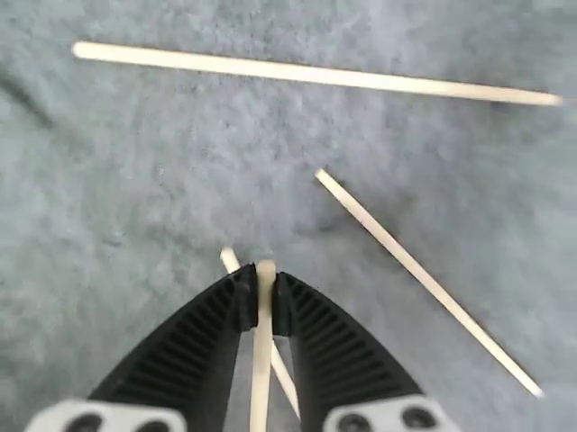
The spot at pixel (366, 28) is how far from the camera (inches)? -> around 6.3 inches
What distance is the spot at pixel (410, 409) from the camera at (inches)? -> around 3.0 inches
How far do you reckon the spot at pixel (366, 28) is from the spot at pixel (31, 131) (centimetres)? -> around 13.3 centimetres
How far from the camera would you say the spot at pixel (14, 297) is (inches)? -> around 6.7 inches
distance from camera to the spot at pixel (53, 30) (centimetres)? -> around 14.2 centimetres
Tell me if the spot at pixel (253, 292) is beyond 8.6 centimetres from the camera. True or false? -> true
